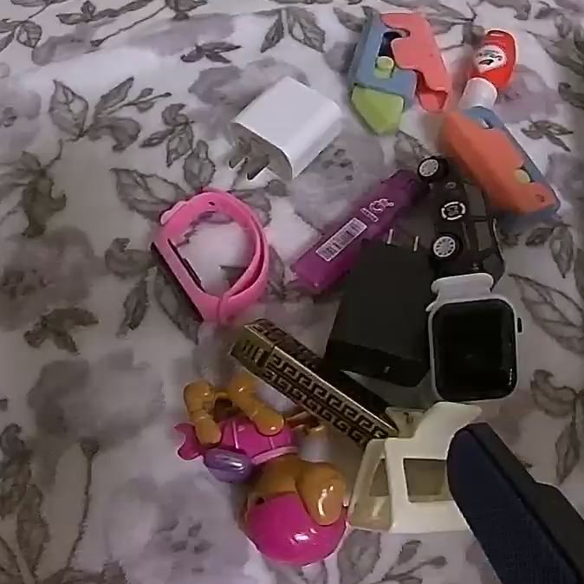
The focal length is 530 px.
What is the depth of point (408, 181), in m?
0.25
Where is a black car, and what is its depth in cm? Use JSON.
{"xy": [454, 222], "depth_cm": 21.2}
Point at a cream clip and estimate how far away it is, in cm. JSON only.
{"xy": [403, 482], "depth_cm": 16.1}
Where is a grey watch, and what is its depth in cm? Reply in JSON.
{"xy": [468, 342], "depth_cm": 17.6}
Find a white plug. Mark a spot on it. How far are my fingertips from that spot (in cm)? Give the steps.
Where the fingertips would meet: pixel (218, 413), depth ~ 13.1 cm
White plug: pixel (287, 130), depth ~ 25.3 cm
Ahead = object depth - fingertip depth = 25.3 - 13.1 = 12.2 cm
Right of the fingertips ~ 3.3 cm
Down from the fingertips ~ -10.5 cm
Total distance = sqrt(ahead**2 + right**2 + down**2) = sqrt(12.2**2 + 3.3**2 + (-10.5)**2) = 16.4 cm
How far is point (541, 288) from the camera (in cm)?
22.5
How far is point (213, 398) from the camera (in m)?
0.21
